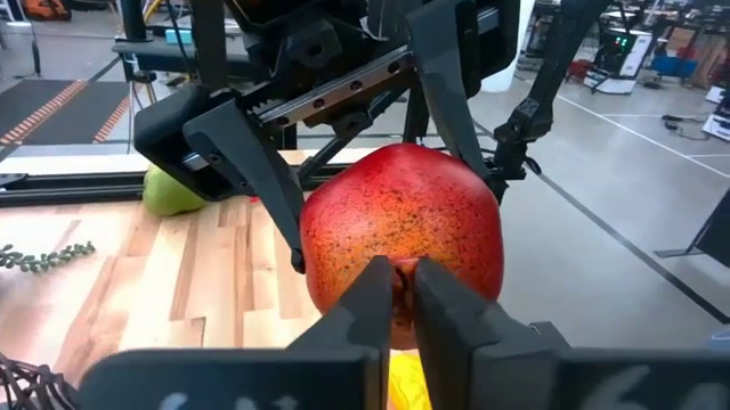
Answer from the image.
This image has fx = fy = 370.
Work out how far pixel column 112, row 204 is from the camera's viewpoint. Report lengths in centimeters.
62.3 cm
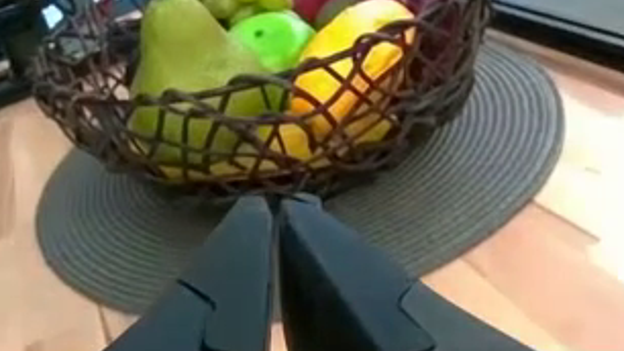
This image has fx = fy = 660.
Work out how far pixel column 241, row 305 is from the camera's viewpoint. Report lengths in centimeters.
7.0 cm
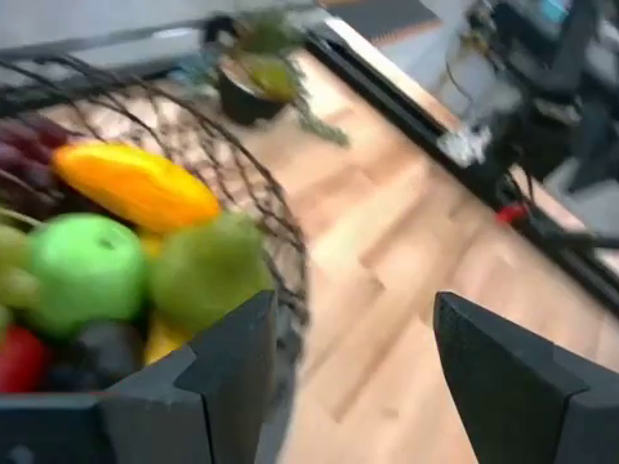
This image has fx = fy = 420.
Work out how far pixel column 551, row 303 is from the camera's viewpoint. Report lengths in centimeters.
55.5 cm
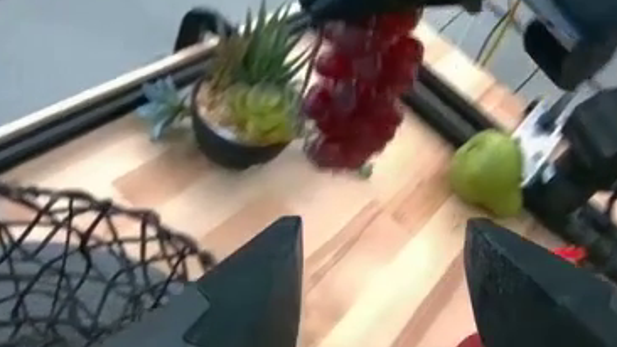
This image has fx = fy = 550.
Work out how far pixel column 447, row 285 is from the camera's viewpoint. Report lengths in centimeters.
52.9 cm
